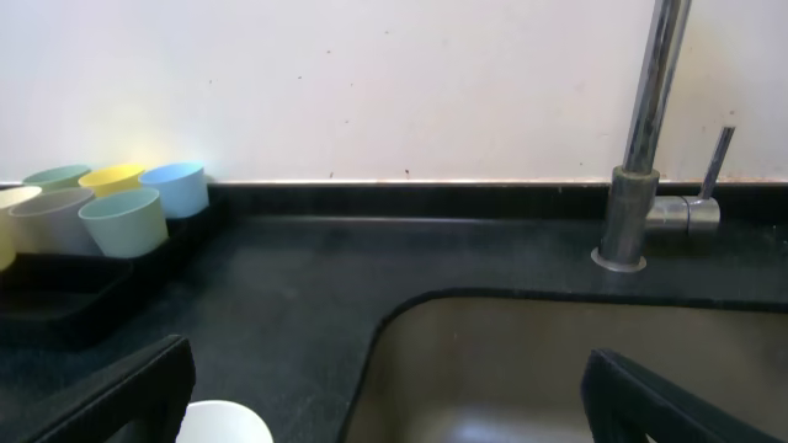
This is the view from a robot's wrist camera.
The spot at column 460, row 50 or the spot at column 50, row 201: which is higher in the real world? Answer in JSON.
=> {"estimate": "spot at column 460, row 50"}
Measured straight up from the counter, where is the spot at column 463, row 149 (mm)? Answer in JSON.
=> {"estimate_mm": 79}
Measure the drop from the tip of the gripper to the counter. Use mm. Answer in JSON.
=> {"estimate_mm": 158}
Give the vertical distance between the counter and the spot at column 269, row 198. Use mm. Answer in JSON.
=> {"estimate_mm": 25}
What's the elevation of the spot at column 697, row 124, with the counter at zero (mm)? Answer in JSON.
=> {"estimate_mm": 101}
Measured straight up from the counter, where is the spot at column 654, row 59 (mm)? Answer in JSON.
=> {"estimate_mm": 184}
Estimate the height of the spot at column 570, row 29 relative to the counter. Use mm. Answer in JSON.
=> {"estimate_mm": 205}
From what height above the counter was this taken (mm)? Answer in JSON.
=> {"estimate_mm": 231}
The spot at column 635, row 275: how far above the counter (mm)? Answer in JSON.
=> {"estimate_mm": 0}
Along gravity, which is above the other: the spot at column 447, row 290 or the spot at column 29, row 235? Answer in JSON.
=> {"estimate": "spot at column 29, row 235"}
